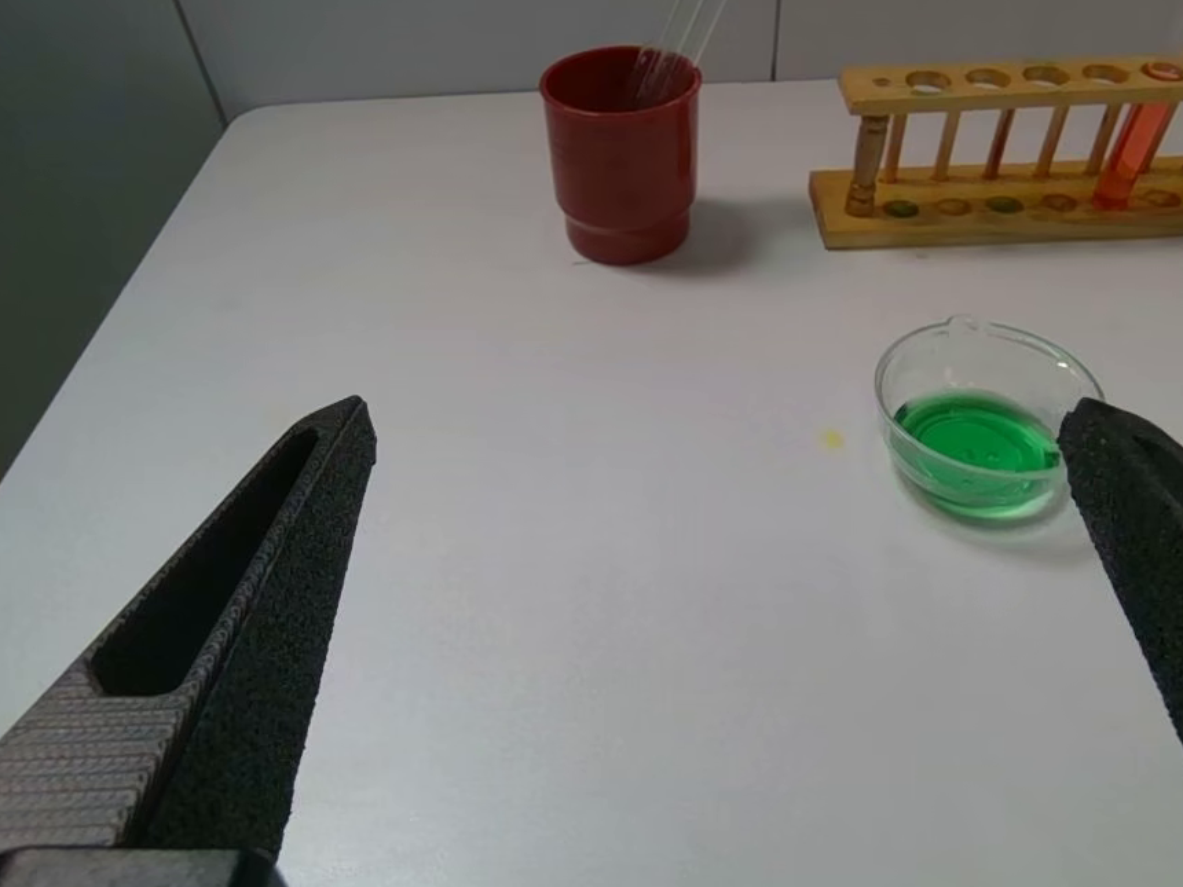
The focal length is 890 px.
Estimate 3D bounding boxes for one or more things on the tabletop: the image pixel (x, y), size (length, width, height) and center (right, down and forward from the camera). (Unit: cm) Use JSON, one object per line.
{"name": "glass dish", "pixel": [973, 410], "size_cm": [9.0, 8.3, 3.8], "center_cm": [15.8, -0.9, 36.1]}

